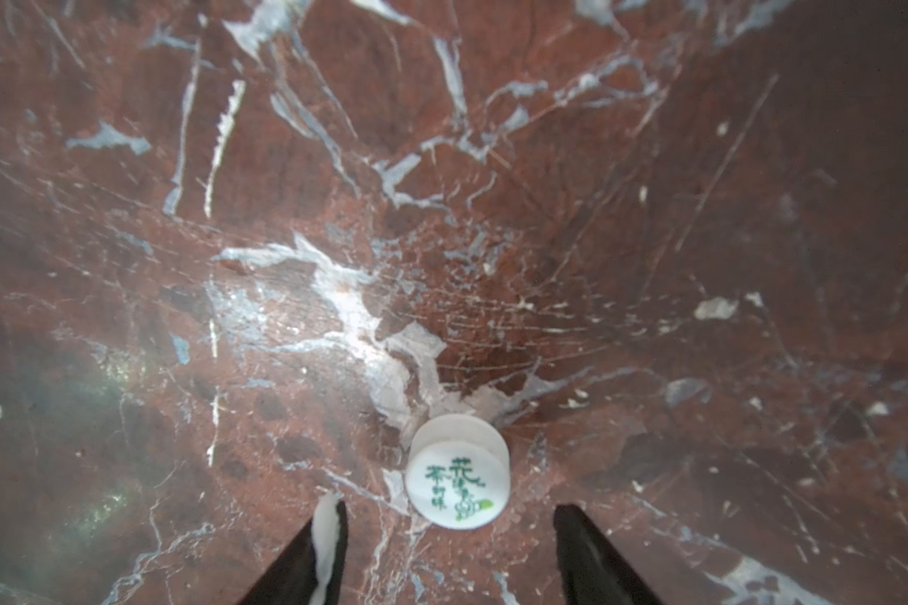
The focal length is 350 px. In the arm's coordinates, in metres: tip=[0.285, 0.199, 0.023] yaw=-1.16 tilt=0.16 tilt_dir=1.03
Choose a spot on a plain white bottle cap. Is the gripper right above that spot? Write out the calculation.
Plain white bottle cap: at (460, 457)
Spot straight below the gripper: (450, 504)
Error right in the picture ≈ 0.002 m
Error up in the picture ≈ 0.015 m
Picture right, in the arm's axes = (cos(yaw), sin(yaw)) = (cos(-1.16), sin(-1.16)) = (0.399, -0.917)
Picture up, in the arm's axes = (-sin(yaw), cos(yaw)) = (0.917, 0.399)
Move = error right * picture right + error up * picture up = 0.002 * (0.399, -0.917) + 0.015 * (0.917, 0.399) = (0.015, 0.004) m
Target = tip + move = (0.285, 0.199) + (0.015, 0.004) = (0.300, 0.203) m
Distance to move = sqrt(0.015^2 + 0.004^2) = 0.016 m
Lined up (within 0.02 m)? 0.016 < 0.02, so yes
